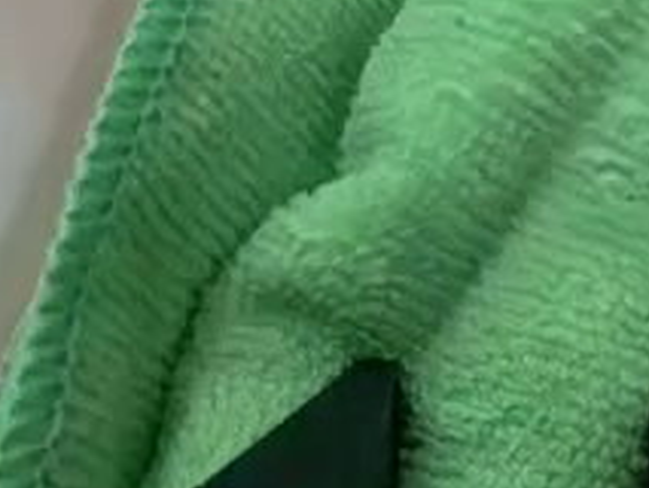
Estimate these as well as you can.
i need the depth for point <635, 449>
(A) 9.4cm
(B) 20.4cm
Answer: A
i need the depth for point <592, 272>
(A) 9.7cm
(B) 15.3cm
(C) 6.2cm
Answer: A
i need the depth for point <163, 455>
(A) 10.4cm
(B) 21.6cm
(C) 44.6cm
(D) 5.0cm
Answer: A
